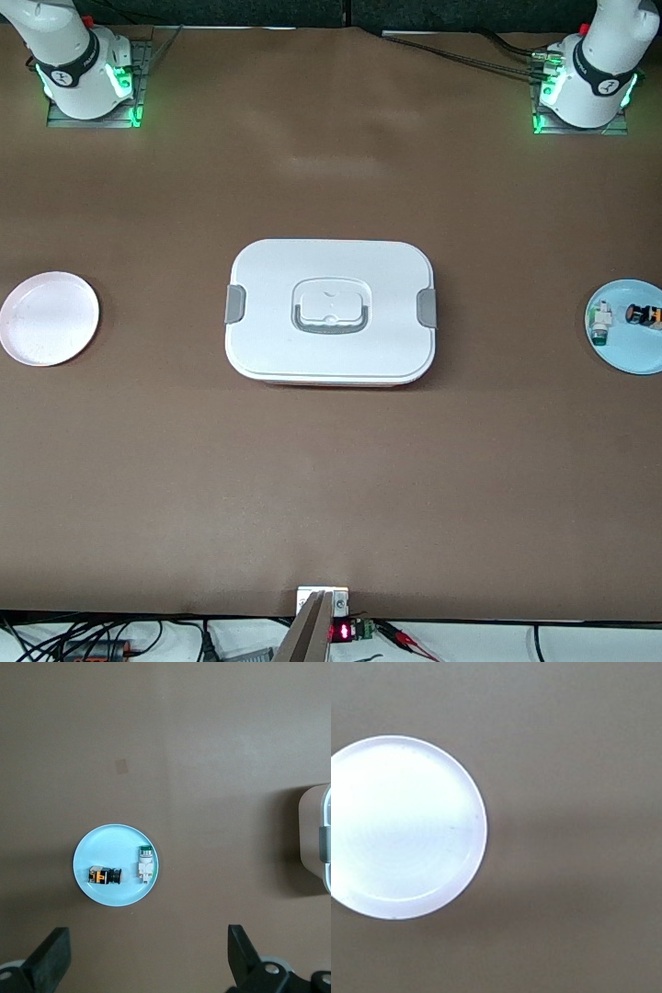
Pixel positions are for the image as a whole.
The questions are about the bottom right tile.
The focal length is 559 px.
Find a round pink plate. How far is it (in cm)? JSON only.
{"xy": [394, 826], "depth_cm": 56.4}
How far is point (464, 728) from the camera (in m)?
0.55
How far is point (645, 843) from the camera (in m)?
0.57
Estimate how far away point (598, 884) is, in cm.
57.9
